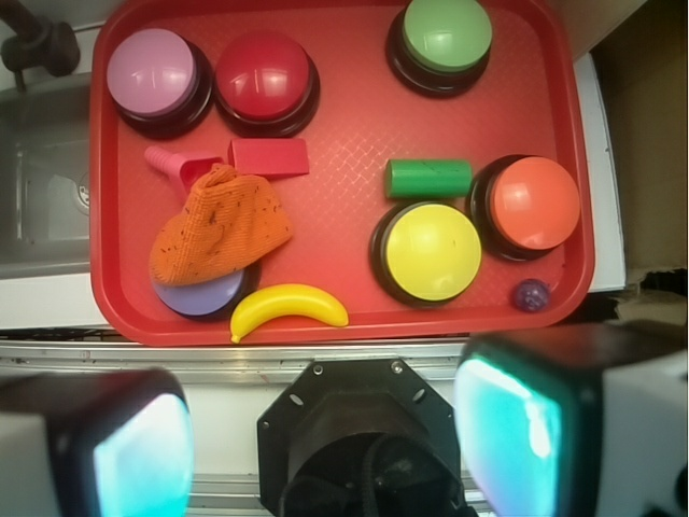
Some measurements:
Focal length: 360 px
Input: Compared to 0.11 m, is the yellow button located at (433, 249) wider? (Y/N)
Output: N.
Input: Tell me the distance between the yellow button located at (433, 249) and the green cylinder located at (431, 178).
Output: 0.054 m or so.
